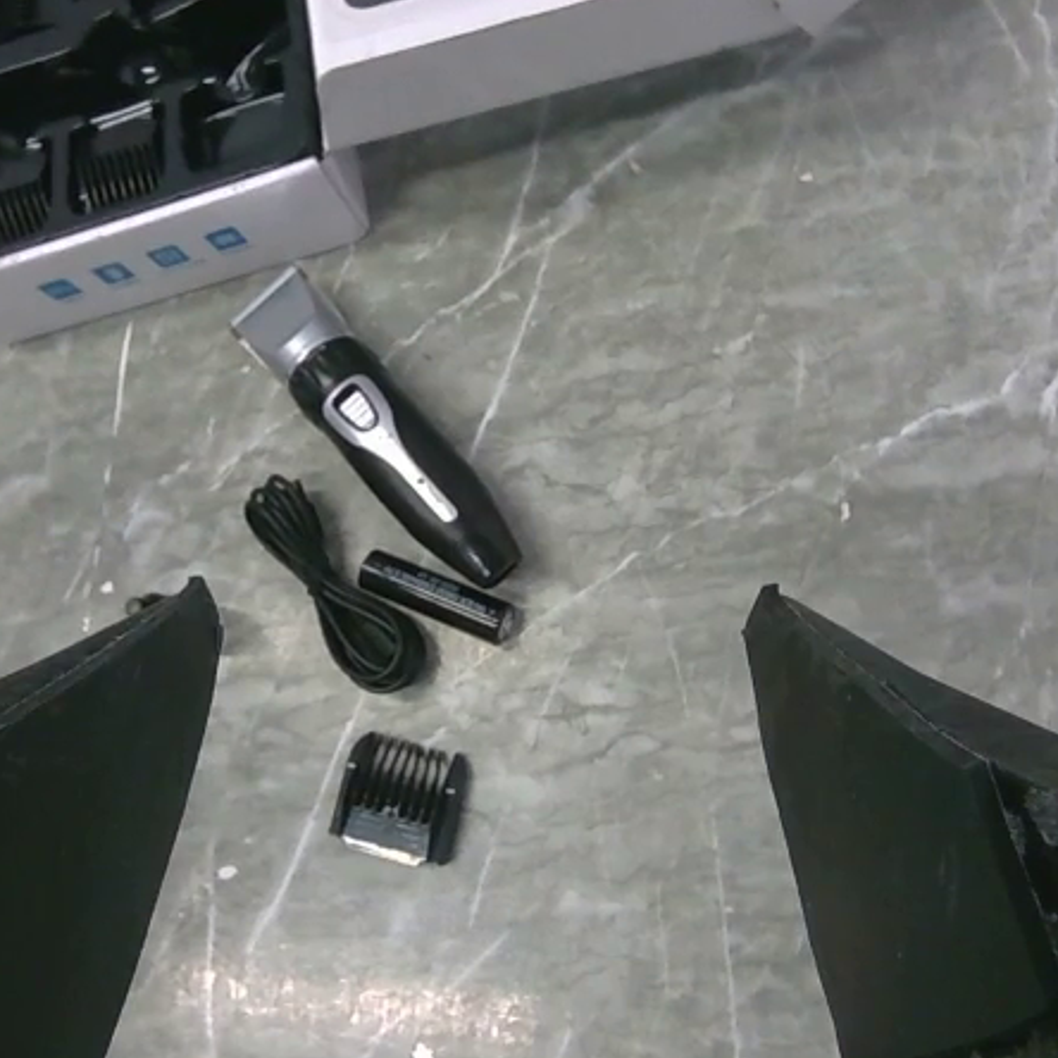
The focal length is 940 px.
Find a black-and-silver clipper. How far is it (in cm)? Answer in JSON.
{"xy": [294, 330], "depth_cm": 40.6}
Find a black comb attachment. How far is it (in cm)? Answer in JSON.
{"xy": [401, 801], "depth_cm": 36.7}
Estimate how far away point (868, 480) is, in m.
0.370
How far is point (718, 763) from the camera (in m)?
0.355
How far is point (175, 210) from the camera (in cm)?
41.1
